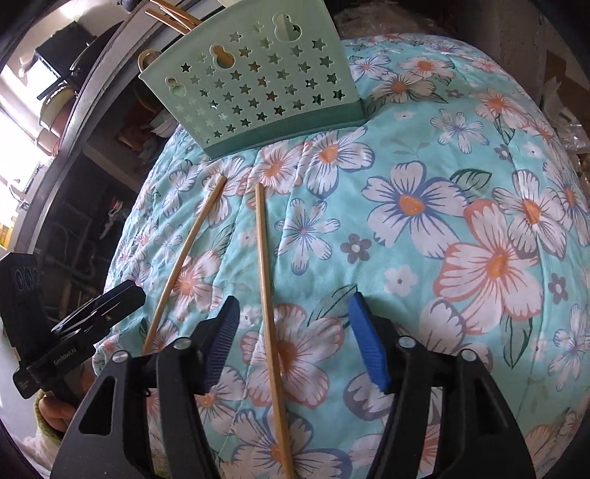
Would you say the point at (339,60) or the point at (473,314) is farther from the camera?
the point at (339,60)
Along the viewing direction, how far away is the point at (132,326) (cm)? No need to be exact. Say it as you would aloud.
nineteen centimetres
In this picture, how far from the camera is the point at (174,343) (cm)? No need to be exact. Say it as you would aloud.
eight centimetres
